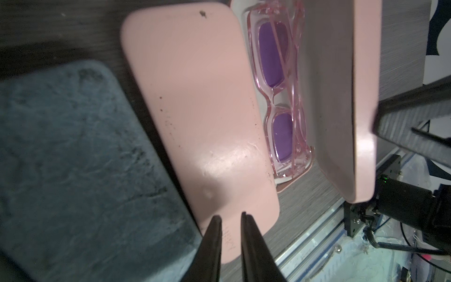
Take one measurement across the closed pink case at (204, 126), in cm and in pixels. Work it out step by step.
Physical span ≈ 6.3 cm
Opposite edges: (163, 144), (257, 104)
Apparent span = √((257 − 163)² + (144 − 104)²) = 102 px
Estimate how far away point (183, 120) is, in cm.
8.5
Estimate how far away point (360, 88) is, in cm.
8.8
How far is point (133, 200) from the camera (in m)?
0.076
